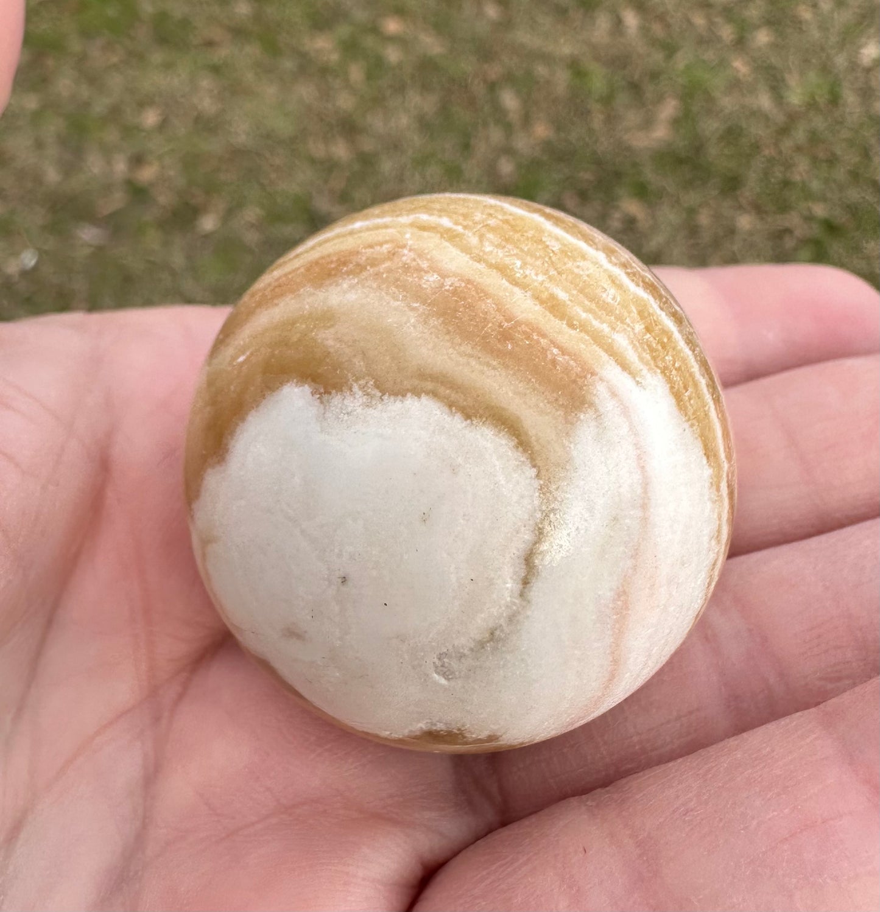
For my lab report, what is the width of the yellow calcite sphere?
~5.0 cm.
